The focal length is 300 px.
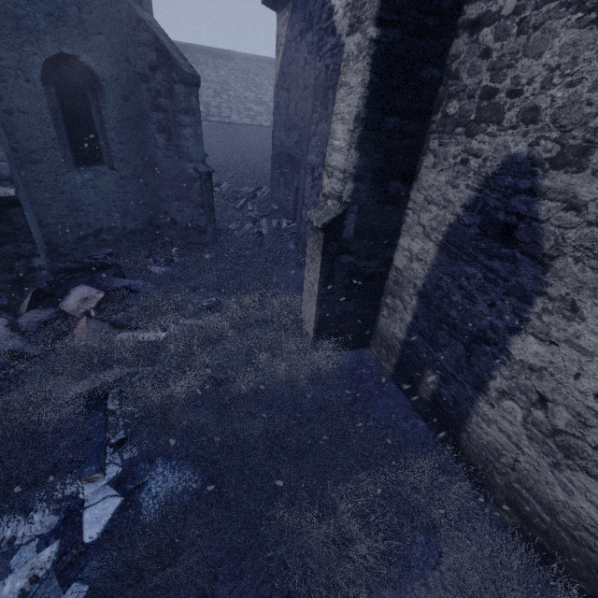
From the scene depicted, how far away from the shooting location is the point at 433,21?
309 centimetres

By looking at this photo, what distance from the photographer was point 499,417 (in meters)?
3.07

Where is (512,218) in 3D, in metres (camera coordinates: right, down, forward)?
(1.98, -0.75, 2.78)

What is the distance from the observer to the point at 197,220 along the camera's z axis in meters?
7.57

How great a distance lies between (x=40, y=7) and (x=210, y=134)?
26421 millimetres

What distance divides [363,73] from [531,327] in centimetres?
302

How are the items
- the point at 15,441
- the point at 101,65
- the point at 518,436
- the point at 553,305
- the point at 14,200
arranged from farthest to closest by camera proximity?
the point at 101,65
the point at 14,200
the point at 15,441
the point at 518,436
the point at 553,305

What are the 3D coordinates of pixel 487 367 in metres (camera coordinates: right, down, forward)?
(1.99, 0.72, 3.15)

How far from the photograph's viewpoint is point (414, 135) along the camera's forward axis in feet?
12.1

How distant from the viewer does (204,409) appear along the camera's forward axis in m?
3.66

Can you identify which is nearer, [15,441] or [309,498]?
[309,498]

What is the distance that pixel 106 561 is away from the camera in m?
2.37

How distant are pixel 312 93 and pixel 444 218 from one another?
525cm

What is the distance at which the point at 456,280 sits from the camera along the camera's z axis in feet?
11.3

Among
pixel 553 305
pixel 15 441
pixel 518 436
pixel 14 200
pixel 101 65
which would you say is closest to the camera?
pixel 553 305

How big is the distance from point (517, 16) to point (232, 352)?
479 cm

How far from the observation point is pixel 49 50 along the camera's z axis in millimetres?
5016

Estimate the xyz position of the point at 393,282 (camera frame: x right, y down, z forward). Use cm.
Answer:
(145, -25, 457)

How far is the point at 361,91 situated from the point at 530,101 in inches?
61.9

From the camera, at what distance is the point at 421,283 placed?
3988 millimetres

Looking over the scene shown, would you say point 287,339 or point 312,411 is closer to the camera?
point 312,411

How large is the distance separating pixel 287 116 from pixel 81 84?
678 cm

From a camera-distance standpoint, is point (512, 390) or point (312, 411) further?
point (312, 411)
